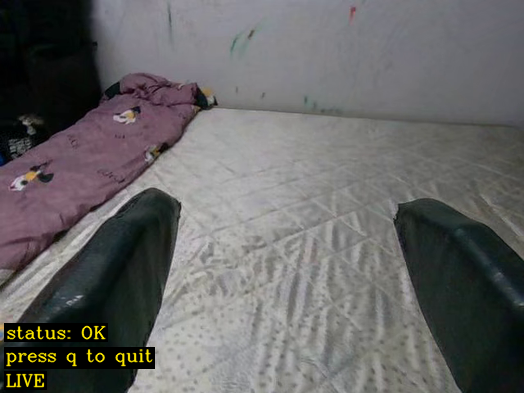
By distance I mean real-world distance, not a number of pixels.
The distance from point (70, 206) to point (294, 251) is 53 centimeters.
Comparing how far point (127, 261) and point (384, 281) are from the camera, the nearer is point (127, 261).
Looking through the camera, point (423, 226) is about 9 centimeters away.
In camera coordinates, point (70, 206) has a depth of 78 centimeters.
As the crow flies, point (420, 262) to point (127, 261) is 7 centimeters.
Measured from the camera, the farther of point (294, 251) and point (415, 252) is point (294, 251).
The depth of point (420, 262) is 9 centimeters.
